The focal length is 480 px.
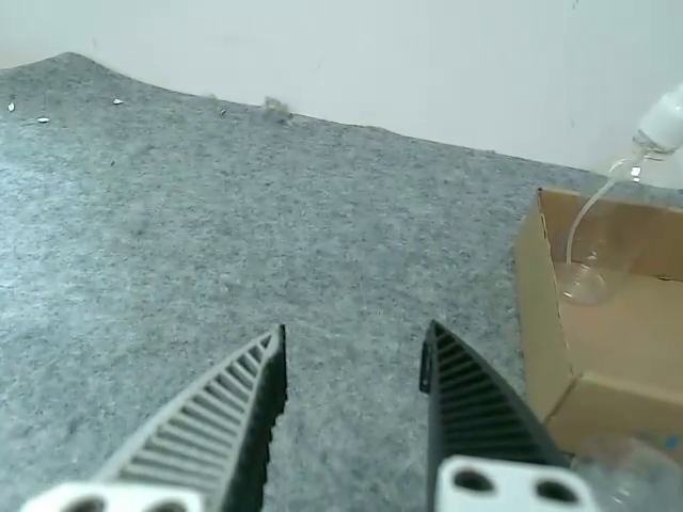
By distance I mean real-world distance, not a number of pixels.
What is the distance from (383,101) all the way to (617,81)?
0.20 m

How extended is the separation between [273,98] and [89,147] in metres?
0.18

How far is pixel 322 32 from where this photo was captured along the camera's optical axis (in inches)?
17.39

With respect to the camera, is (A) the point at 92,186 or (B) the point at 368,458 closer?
(B) the point at 368,458

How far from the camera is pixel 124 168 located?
1.288ft

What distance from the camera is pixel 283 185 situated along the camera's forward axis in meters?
0.39

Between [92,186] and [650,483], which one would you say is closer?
[650,483]

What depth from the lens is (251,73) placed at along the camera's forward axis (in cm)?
48.4

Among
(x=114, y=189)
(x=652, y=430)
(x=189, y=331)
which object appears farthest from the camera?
(x=114, y=189)

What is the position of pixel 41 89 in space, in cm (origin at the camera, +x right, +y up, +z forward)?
(-30.1, 17.0, 48.4)

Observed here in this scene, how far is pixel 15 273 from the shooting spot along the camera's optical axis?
292mm

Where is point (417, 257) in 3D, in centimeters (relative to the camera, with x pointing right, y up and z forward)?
(5.3, 0.0, 33.0)

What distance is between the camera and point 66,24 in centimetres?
50.8

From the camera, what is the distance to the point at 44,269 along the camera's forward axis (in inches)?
11.68

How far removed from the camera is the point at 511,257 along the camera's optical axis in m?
0.34

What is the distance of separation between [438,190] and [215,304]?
0.695 ft

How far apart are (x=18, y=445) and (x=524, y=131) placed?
437 millimetres

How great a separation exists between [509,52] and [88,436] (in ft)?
1.34

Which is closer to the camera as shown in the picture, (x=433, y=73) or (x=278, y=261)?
(x=278, y=261)

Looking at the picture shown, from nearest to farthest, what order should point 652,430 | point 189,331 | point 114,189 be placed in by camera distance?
point 652,430 → point 189,331 → point 114,189

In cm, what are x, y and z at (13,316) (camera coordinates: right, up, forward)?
(-18.1, -3.2, 26.6)

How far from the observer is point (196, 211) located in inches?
13.96

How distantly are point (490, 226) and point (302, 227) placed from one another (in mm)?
142
